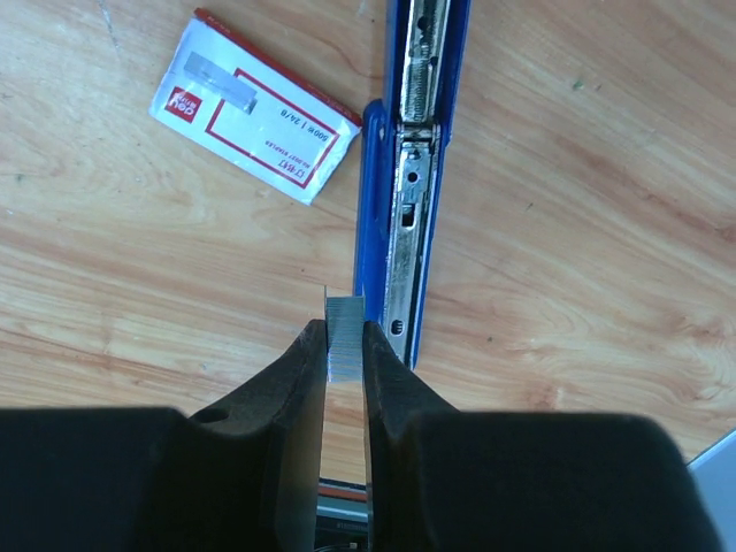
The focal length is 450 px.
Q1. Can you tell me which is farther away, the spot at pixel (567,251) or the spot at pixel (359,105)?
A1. The spot at pixel (567,251).

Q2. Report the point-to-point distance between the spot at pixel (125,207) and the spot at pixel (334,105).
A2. 100 mm.

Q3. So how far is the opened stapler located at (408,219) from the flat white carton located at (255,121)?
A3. 68 mm.

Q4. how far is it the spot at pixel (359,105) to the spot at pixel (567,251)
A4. 127 mm.

